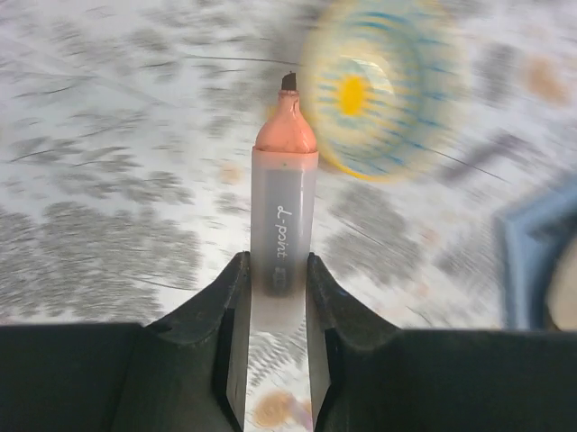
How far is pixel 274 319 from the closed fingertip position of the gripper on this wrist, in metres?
0.025

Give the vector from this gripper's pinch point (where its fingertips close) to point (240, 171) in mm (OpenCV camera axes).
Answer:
(-29, -54, 114)

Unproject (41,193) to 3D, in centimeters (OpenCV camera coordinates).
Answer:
(-14.8, -1.6, 21.5)

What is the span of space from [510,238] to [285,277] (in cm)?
36.0

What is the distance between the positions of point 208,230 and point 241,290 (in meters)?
0.167

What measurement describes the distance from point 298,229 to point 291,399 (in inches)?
10.32

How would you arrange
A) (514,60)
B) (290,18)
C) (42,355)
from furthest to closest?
(514,60)
(290,18)
(42,355)

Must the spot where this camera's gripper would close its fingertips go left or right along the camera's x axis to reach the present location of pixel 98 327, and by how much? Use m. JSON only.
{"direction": "left", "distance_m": 0.016}

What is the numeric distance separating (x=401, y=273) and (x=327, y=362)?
1.005 feet

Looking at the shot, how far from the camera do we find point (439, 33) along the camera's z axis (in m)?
0.240

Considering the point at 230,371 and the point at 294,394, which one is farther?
the point at 294,394

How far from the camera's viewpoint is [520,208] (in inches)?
15.71

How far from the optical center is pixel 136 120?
0.227 m

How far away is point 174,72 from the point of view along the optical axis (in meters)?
0.229

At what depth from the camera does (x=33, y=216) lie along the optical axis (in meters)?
0.217

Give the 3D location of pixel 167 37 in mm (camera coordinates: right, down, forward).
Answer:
(-73, -116, 223)

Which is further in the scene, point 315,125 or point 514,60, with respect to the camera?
point 514,60

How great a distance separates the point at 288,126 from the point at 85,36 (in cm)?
16.3

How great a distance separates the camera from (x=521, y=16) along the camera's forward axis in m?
0.339

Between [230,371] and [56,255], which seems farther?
[56,255]

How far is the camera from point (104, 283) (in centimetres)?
24.3

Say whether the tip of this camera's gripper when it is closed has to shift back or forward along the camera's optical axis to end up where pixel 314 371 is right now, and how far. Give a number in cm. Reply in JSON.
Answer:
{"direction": "back", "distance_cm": 4.8}

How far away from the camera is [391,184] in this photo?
0.323 metres

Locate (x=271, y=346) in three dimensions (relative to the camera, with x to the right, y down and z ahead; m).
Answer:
(-0.008, 0.112, 0.311)

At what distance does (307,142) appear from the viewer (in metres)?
0.124

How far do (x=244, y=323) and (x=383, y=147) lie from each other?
0.207 metres

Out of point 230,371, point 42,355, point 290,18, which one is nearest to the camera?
point 42,355
